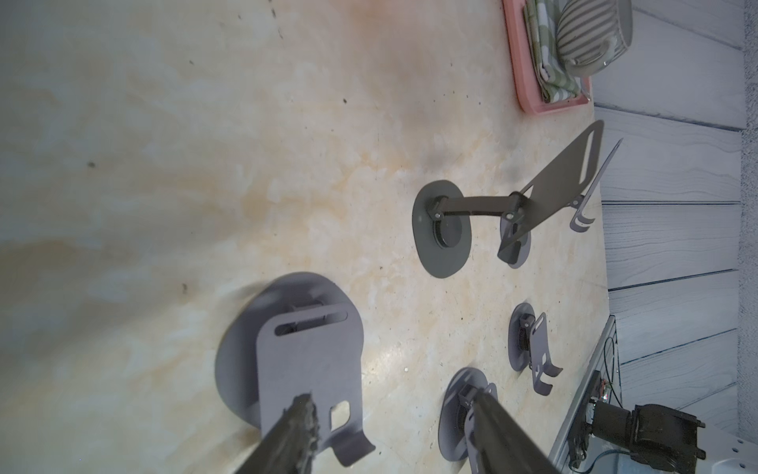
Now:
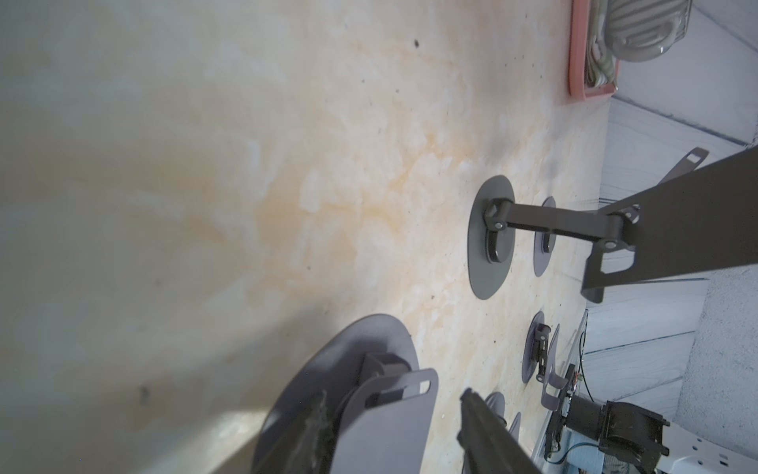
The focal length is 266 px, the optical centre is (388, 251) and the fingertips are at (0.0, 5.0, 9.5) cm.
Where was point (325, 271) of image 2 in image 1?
[287, 238]
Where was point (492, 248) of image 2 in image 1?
[439, 235]
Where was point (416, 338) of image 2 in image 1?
[367, 296]
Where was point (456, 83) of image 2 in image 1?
[384, 119]
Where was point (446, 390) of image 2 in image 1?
[407, 348]
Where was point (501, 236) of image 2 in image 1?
[446, 225]
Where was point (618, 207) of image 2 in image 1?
[521, 190]
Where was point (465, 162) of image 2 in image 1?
[401, 171]
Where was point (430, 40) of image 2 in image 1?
[356, 97]
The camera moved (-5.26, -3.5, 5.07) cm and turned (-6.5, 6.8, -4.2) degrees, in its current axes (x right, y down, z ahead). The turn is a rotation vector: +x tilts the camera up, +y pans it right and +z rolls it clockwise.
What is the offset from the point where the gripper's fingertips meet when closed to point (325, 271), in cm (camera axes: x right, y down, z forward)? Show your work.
Same point in image 1: (287, 238)
Lens distortion: small
Without the rotation = (287, 238) rotated by (6.5, -6.8, 4.2) degrees = (250, 197)
Disparity in x = 250 - 325 = -75 px
Pixels from centre = 250 - 388 = -138 px
Depth = (focal length * move right - pixels from centre * move ahead) / disparity = (266 * (-5.26) - (-138) * 5.07) / (-75) = (-1399.16 - (-699.66)) / (-75) = -699.5 / (-75) = 9.3 cm
Right of the camera = (x - centre x) * depth / focal length = (325 - 388) * 9.3 / 266 = -2.2 cm
Down from the camera = (y - centre y) * depth / focal length = (271 - 251) * 9.3 / 266 = 0.7 cm
From the fingertips = (right, down, depth) - fingertips = (-2.2, 0.7, 9.3) - (0.0, 5.0, 9.5) = (-2.2, -4.3, -0.2) cm
Between the fingers? no
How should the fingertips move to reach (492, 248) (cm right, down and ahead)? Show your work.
Same point in image 1: (439, 235)
Lens distortion: small
Without the rotation = (439, 235) rotated by (6.5, -6.8, 4.2) degrees = (409, 208)
Disparity in x = 409 - 492 = -83 px
Pixels from centre = 409 - 388 = 21 px
Depth = (focal length * move right - pixels from centre * move ahead) / disparity = (266 * (-5.26) - 21 * 5.07) / (-83) = (-1399.16 - 106.47) / (-83) = -1505.63 / (-83) = 18.1 cm
Right of the camera = (x - centre x) * depth / focal length = (492 - 388) * 18.1 / 266 = 7.1 cm
Down from the camera = (y - centre y) * depth / focal length = (248 - 251) * 18.1 / 266 = -0.2 cm
From the fingertips = (right, down, depth) - fingertips = (7.1, -0.2, 18.1) - (0.0, 5.0, 9.5) = (7.1, -5.2, 8.6) cm
Between the fingers? no
